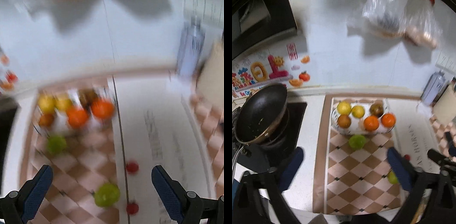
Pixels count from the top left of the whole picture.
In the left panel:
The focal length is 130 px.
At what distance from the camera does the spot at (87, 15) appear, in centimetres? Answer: 32.8 cm
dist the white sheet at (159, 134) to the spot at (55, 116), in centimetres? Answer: 31.8 cm
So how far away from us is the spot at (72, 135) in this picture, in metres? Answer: 0.369 m
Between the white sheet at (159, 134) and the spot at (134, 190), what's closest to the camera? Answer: the spot at (134, 190)
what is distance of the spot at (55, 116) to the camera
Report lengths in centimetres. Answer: 40.4 cm
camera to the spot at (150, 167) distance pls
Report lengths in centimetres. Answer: 29.5 cm
